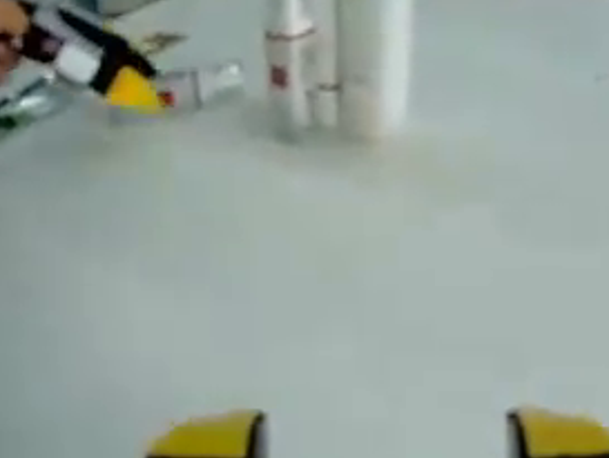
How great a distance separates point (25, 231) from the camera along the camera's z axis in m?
0.288

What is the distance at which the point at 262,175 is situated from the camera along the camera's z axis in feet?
1.016

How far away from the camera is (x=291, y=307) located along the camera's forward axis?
0.227 metres

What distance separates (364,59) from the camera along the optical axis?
0.286 m

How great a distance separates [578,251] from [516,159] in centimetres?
9.4

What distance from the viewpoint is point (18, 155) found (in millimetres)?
371

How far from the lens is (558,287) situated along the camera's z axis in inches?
8.49

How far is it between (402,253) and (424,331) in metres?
0.052

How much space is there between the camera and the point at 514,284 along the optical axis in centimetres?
22.1

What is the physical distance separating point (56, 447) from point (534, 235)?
0.274m

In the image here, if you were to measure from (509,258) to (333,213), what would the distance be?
0.104 meters

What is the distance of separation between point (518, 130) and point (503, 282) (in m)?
0.162

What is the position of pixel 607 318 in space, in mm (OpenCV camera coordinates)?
(150, 47, 196)

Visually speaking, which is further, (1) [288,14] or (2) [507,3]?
(2) [507,3]

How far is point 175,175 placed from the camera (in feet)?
1.048

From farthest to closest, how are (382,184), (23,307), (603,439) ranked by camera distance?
1. (382,184)
2. (23,307)
3. (603,439)

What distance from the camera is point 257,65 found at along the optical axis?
0.454m

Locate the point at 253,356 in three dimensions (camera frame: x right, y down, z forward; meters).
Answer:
(-0.025, 0.058, 0.207)

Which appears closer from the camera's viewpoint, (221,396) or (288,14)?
(221,396)

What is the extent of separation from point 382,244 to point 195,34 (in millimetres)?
442

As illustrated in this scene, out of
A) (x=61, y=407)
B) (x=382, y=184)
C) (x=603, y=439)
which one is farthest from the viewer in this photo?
(x=382, y=184)

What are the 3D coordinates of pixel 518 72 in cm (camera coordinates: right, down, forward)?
(20.9, -15.7, 41.1)
